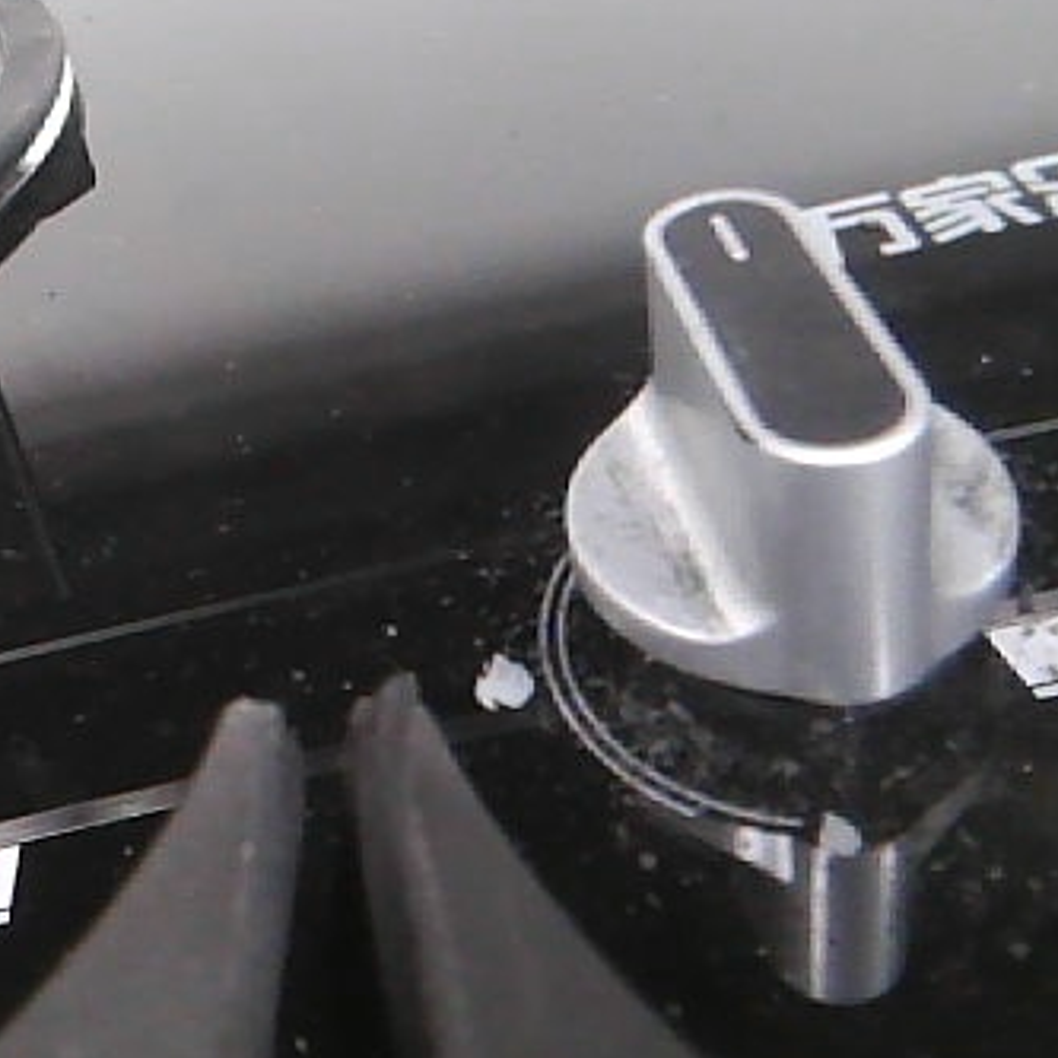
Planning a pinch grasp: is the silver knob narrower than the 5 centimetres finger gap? Yes.
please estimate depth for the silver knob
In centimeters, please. It's 13.1 centimetres away.
